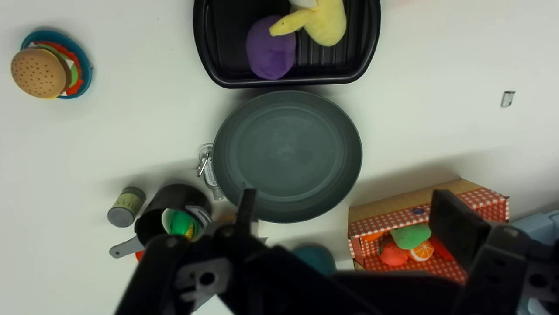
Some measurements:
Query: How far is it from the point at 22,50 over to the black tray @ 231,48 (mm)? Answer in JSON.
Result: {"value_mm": 269}
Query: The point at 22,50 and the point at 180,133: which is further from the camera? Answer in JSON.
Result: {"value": "point at 180,133"}
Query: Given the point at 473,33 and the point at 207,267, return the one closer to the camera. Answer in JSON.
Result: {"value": "point at 207,267"}
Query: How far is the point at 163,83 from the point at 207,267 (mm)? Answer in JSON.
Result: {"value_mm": 442}
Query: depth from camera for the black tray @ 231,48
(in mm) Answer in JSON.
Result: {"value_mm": 477}
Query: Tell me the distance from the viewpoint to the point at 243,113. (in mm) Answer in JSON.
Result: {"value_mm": 513}
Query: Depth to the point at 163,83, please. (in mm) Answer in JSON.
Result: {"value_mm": 496}
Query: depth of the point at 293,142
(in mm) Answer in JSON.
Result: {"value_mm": 557}
